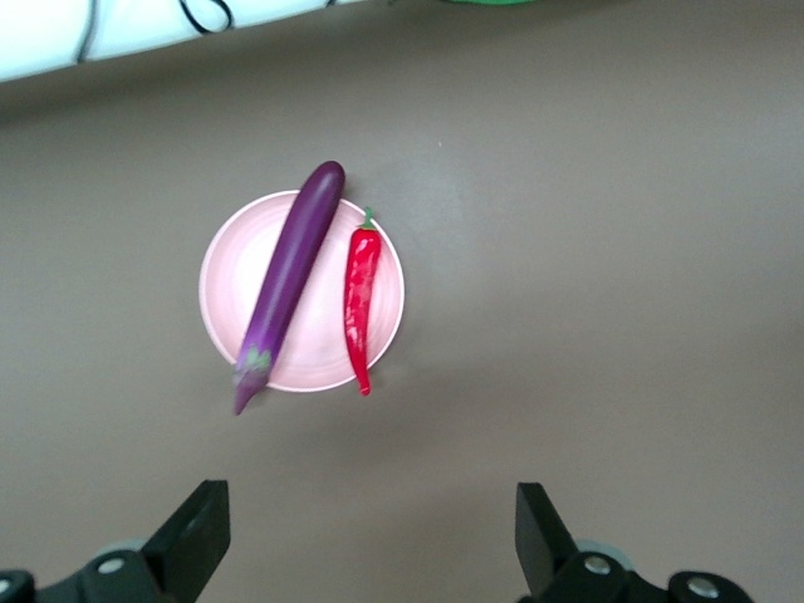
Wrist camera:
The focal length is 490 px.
Along the image's vertical axis, the pink plate at (314,358) is displaced from the purple eggplant in this direction: down.
Sliding the pink plate at (314,358) over to the red chili pepper would move it in the image in this vertical direction: up.
